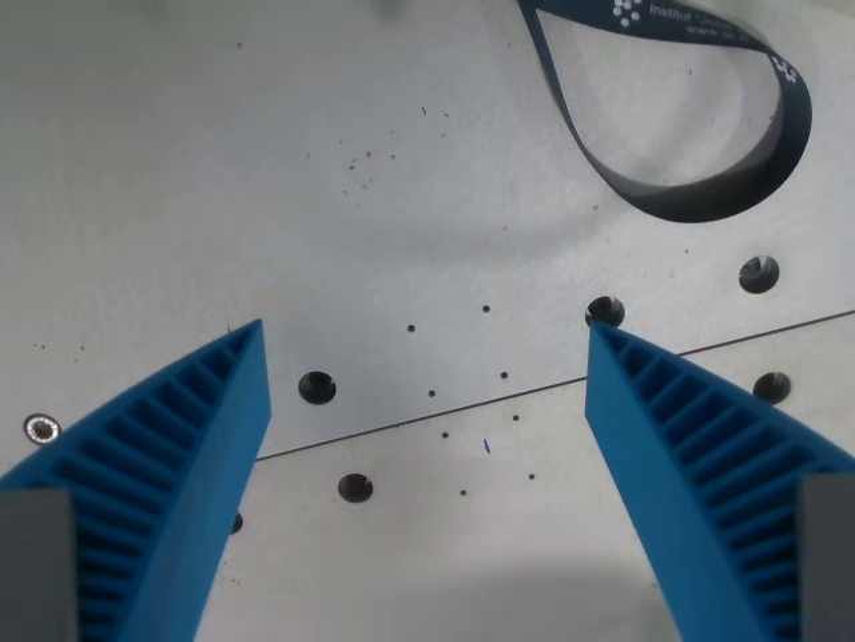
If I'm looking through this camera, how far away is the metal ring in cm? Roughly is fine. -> 39
